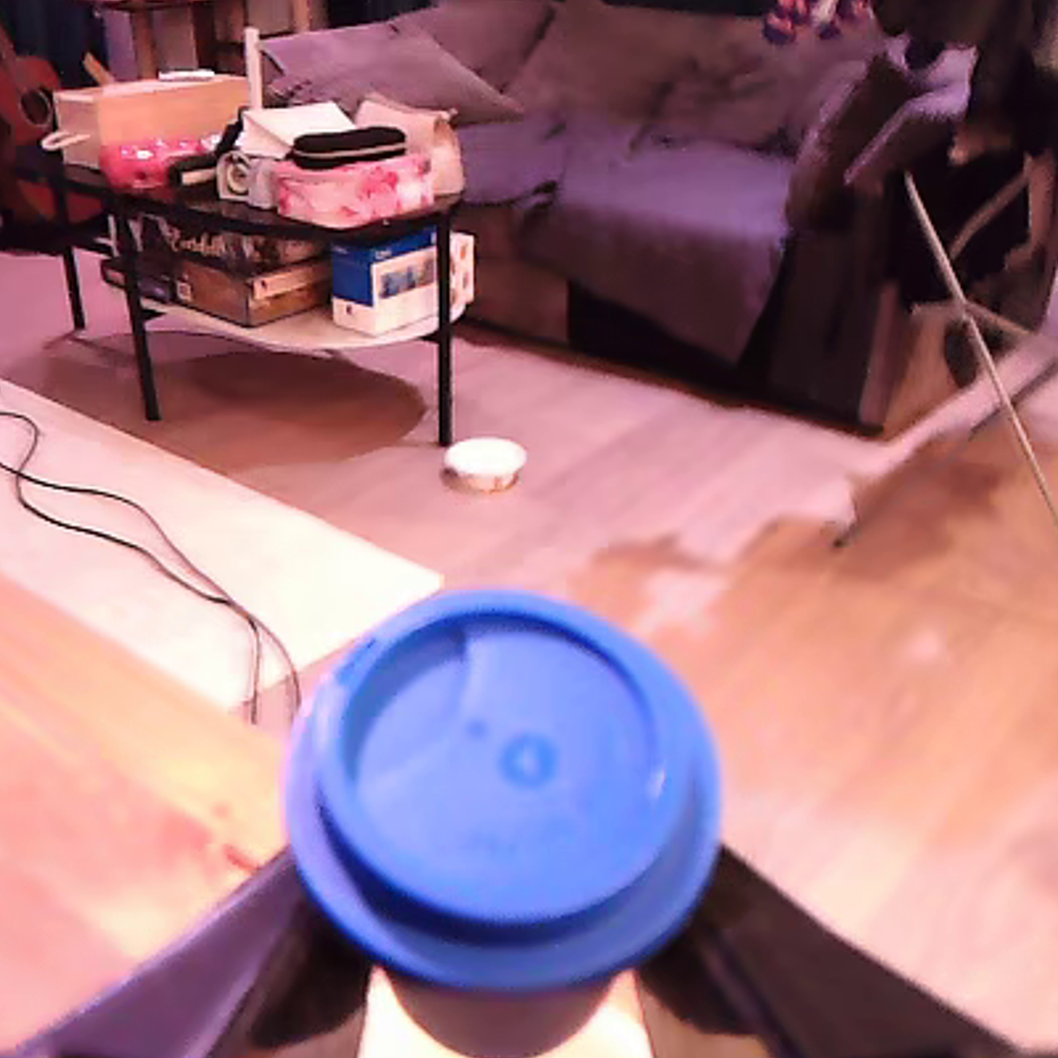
> The blue coffee capsule — how wide is it in reality?
about 36 mm
> Work out how far the blue coffee capsule is from the camera's viewpoint.
about 96 mm
